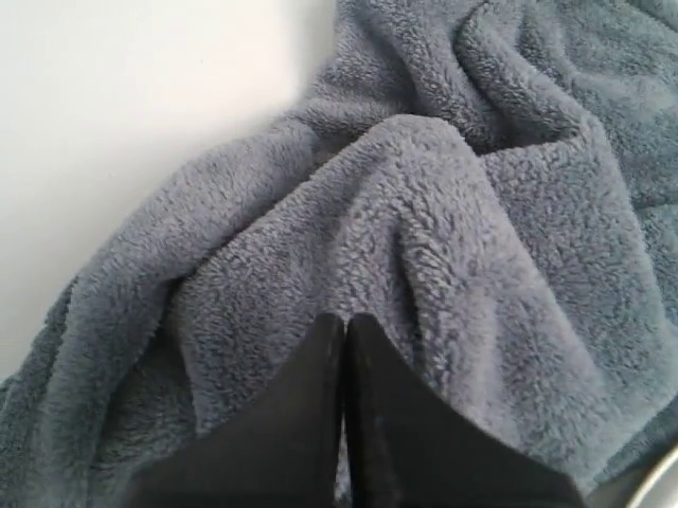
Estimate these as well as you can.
What's the depth of the plush towel near x=445, y=212 in this frame? (in cm) Answer: 14.5 centimeters
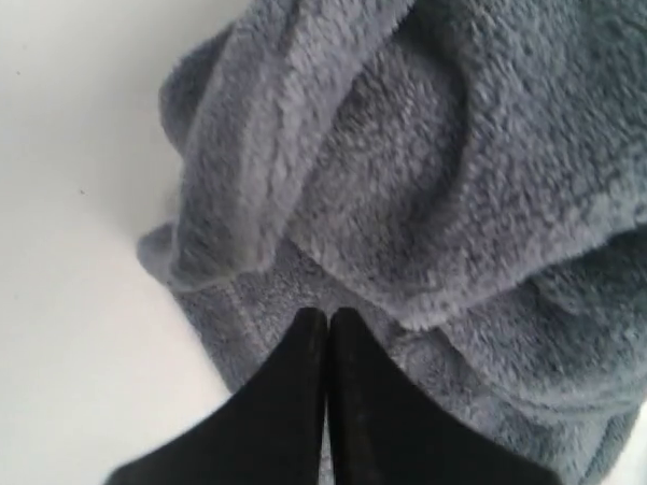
What's the depth of the towel near x=430, y=183 in this frame? (in cm) Answer: 13.3 centimeters
